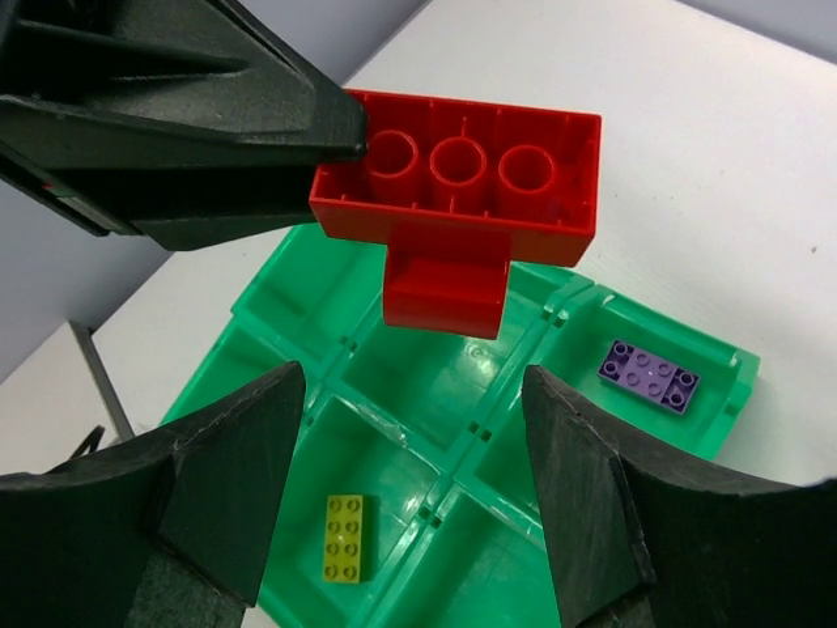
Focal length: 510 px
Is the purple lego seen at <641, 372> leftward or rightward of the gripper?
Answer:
Right
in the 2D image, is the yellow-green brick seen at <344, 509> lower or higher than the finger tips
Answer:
Lower
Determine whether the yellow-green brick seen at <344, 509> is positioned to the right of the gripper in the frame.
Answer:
No
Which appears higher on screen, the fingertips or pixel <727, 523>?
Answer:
The fingertips
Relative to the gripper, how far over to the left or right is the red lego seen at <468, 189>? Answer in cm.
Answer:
1.4 centimeters to the right
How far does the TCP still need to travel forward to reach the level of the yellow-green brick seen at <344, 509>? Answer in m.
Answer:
0.058 meters
